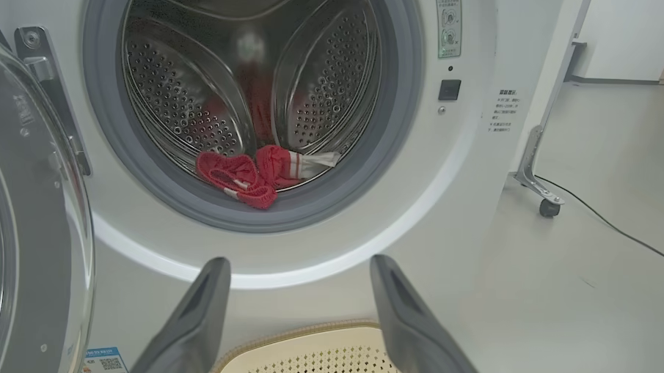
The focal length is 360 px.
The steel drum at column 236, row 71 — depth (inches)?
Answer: 25 inches
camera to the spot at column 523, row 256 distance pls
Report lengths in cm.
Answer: 88 centimeters
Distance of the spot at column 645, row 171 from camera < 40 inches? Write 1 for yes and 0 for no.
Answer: 0
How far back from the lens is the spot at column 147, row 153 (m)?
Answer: 0.34 meters
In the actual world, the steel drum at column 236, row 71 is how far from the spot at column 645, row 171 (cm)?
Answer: 154 centimeters
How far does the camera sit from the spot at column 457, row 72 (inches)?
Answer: 15 inches
